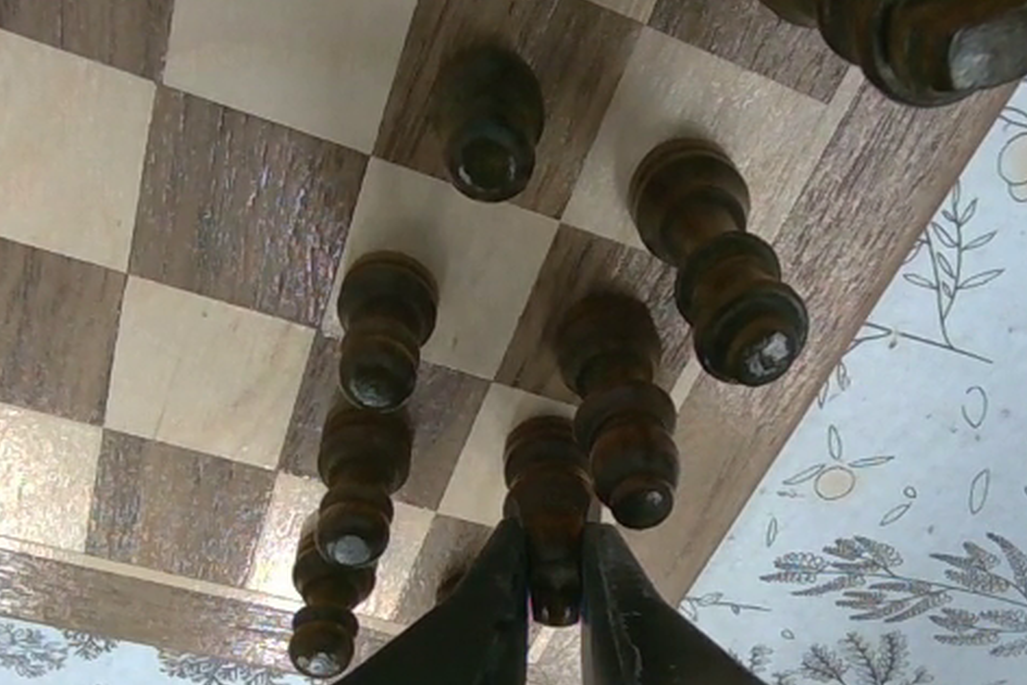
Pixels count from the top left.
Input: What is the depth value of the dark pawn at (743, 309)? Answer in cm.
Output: 10.5 cm
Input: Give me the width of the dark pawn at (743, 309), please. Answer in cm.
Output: 1.1 cm
